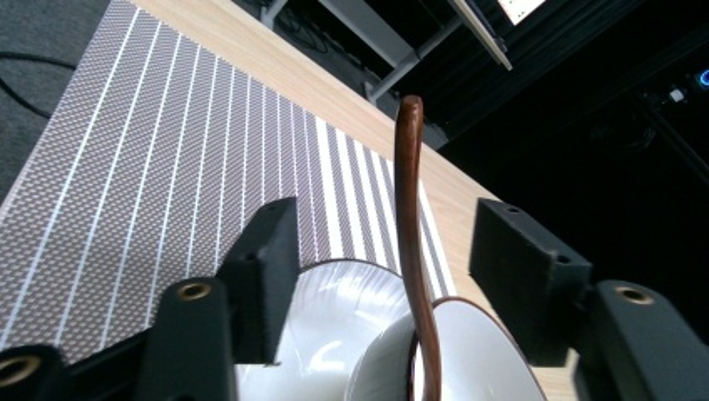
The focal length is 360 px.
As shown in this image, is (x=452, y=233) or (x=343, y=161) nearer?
(x=343, y=161)

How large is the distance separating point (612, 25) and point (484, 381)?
1.949 meters

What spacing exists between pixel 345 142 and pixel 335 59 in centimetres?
204.0

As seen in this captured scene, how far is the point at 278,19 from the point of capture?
76.01 inches

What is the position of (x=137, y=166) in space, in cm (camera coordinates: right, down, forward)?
(-10.3, -1.6, 17.1)

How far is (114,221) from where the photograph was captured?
15.1 cm

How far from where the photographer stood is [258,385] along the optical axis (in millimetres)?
154

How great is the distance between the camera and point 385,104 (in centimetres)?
240.3

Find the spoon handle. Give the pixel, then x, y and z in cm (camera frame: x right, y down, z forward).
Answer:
(410, 208), at (1.2, 0.2, 7.8)

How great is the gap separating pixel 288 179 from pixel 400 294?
104 millimetres

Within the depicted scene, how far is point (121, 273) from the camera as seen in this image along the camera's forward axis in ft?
0.469

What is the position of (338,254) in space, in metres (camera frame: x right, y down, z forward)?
(-0.011, 0.036, 0.240)

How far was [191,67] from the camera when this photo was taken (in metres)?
0.233

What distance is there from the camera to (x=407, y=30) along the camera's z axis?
2189 millimetres

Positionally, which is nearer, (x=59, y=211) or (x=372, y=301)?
(x=59, y=211)

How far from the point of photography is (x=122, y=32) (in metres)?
0.207

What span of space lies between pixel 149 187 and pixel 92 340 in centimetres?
7.1

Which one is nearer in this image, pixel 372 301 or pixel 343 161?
pixel 372 301
